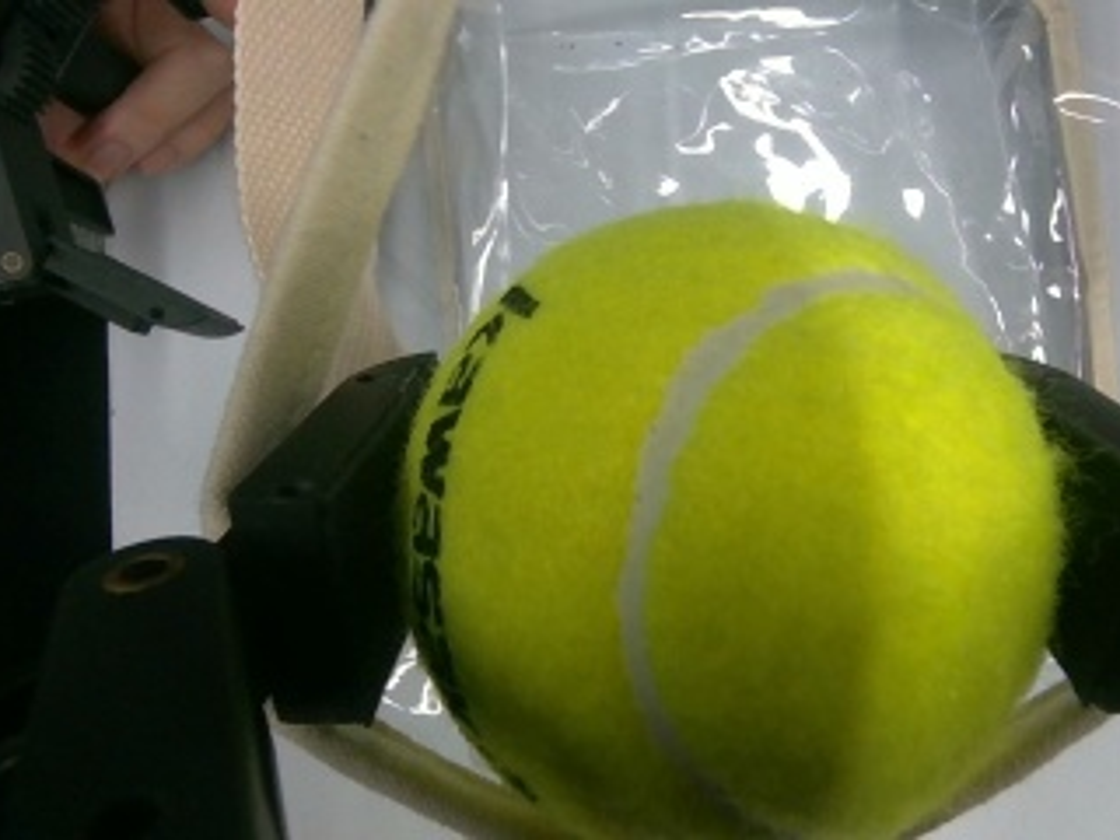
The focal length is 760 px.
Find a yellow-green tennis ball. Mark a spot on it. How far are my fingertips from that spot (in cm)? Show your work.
Where the fingertips would meet: pixel (706, 463), depth ≈ 11.2 cm
Yellow-green tennis ball: pixel (733, 498), depth ≈ 6.1 cm
Ahead = object depth - fingertip depth = 6.1 - 11.2 = -5.1 cm
Right of the fingertips ≈ -0.2 cm
Down from the fingertips ≈ 0.0 cm
Straight-line distance = √(ahead² + right² + down²) = √((-5.1)² + (-0.2)² + 0.0²) = 5.1 cm
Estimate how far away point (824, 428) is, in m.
0.062
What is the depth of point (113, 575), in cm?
6.8
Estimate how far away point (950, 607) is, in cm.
6.4
